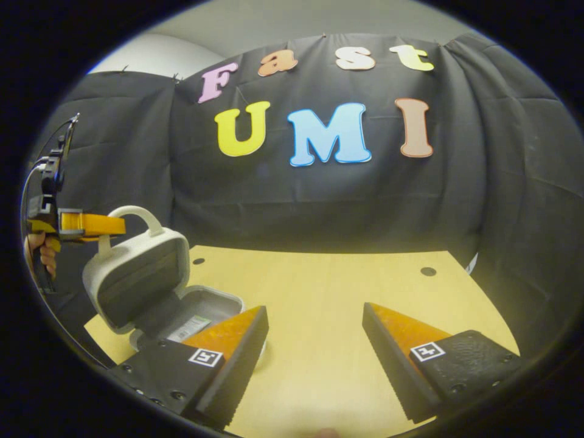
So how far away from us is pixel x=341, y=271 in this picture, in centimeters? 56.5
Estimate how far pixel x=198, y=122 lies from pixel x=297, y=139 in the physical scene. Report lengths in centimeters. 64.3
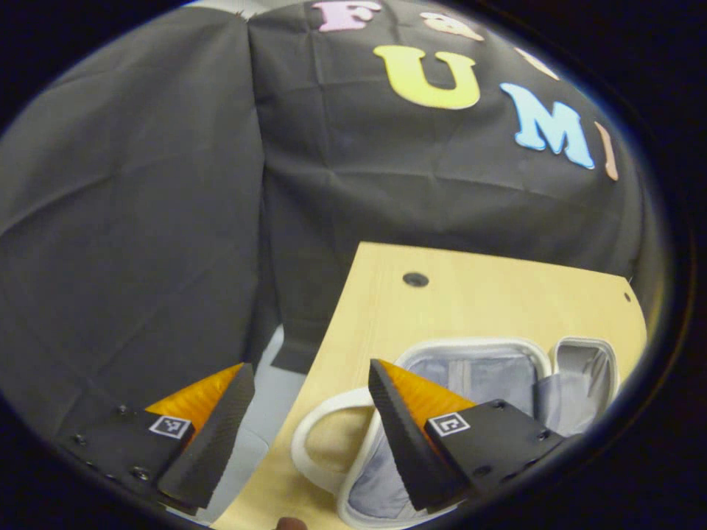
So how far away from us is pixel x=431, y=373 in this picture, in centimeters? 30.2
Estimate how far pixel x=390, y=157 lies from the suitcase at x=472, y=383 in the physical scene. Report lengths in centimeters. 75.5
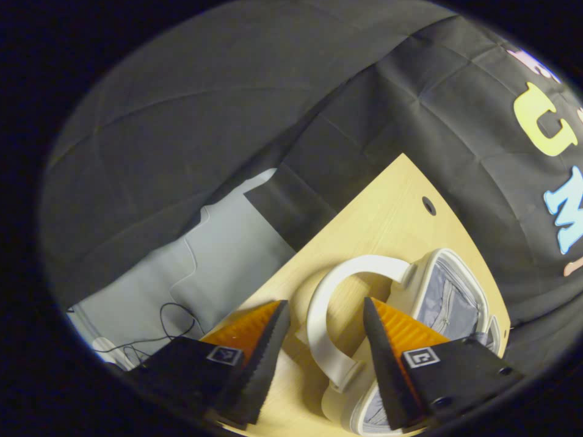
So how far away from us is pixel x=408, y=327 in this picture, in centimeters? 8.1
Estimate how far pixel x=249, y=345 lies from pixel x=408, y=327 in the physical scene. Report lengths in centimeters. 9.0
